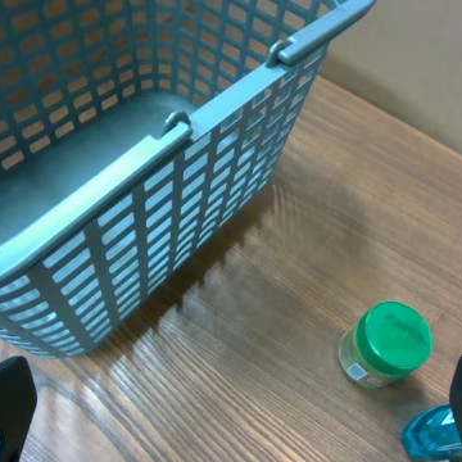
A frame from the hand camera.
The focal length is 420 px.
(1) Please, the length of the jar? Reply in plain English.
Solution: Physically, the jar is about 0.097 metres in length.
(2) I'd like the distance from the camera to the jar. Reply in plain English.
Solution: In camera coordinates, the jar has a depth of 0.377 metres.
(3) The jar — how wide is it in reality? Reply in plain English.
Solution: Edge to edge, the jar spans 0.064 metres.
(4) Can you tell how far the grey basket is from the camera? Reply in plain English.
Solution: Seen from the camera, the grey basket lies at a depth of 0.546 metres.
